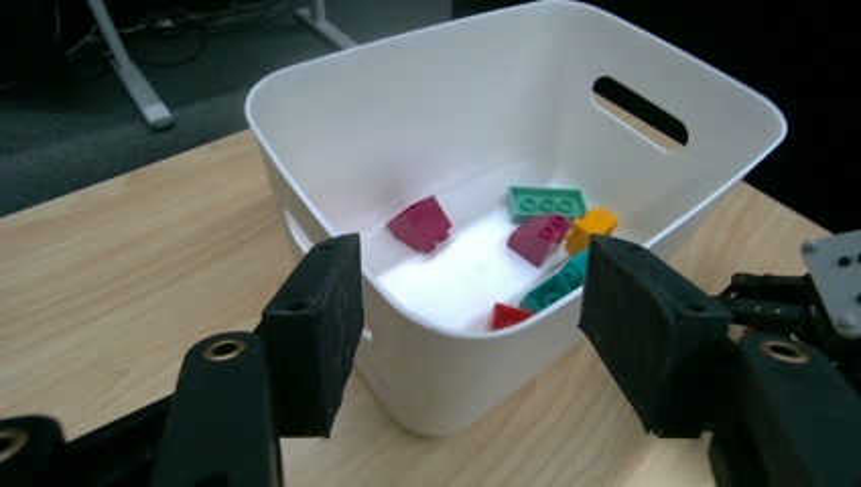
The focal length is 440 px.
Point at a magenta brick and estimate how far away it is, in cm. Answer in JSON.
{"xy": [539, 240], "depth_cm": 32.5}
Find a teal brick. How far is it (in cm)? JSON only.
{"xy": [557, 287], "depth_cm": 30.0}
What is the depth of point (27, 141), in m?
1.29
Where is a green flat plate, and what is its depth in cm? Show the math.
Location: (547, 203)
Endpoints: (508, 204), (583, 204)
Apparent span = 583 - 508 = 75 px
Real span ≈ 6.5 cm
Depth = focal length × real span / apparent span = 440 × 6.5 / 75 = 38.1 cm
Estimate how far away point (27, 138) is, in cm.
129.7
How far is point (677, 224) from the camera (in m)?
0.18
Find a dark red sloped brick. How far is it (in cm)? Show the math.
Location: (423, 222)
Endpoints: (400, 242), (444, 213)
Apparent span = √((444 - 400)² + (242 - 213)²) = 53 px
Real span ≈ 4.0 cm
Depth = focal length × real span / apparent span = 440 × 4.0 / 53 = 33.2 cm
